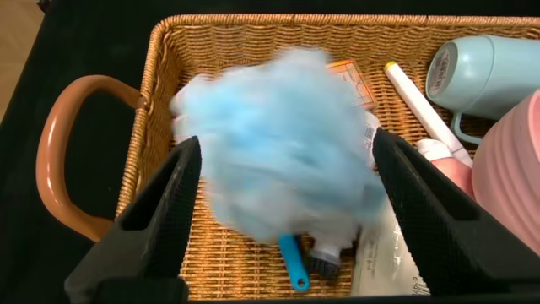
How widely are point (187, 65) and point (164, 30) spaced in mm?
49

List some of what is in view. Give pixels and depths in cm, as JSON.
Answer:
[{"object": "pouf", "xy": [278, 160], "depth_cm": 17.2}, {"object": "pale mug", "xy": [482, 76], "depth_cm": 24.1}, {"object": "blue-handled brush", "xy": [296, 258], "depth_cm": 21.9}]

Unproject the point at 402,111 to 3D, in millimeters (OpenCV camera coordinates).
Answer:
(150, -43, 294)

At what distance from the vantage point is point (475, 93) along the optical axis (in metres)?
0.248

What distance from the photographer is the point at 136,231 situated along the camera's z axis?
0.072 meters

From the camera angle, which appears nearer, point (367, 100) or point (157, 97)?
point (157, 97)

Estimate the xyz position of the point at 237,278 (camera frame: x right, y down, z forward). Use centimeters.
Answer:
(-2.3, 10.8, 23.1)

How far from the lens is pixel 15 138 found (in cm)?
28.6

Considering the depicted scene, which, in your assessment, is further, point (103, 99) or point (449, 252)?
point (103, 99)

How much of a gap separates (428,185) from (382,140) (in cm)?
2.8

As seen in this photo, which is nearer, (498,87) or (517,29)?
(498,87)

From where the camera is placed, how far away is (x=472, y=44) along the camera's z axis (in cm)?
24.7

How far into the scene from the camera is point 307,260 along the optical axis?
217 millimetres

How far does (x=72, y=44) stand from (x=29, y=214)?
0.212 m

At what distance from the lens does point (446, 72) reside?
26.0cm

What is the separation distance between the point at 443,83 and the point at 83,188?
36.8 cm

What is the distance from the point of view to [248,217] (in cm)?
19.1

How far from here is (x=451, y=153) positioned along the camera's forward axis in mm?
258
